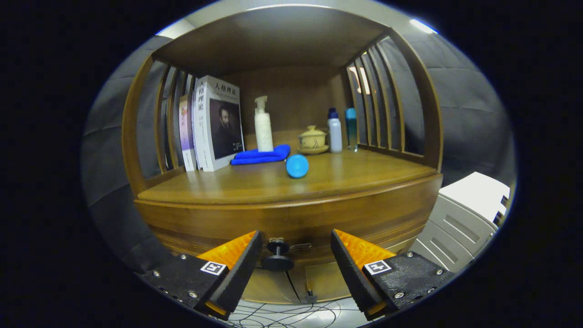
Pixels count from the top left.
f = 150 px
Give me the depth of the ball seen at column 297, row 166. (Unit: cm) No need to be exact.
Roughly 20 centimetres.
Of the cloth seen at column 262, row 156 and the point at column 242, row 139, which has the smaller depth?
The cloth seen at column 262, row 156.
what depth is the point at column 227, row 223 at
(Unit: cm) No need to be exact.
It's 15 centimetres away.
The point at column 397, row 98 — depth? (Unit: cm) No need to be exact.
About 22 centimetres from the camera.
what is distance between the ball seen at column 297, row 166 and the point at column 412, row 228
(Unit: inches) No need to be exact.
9 inches or so.
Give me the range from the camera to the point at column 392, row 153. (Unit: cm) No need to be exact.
Estimated at 28 centimetres.
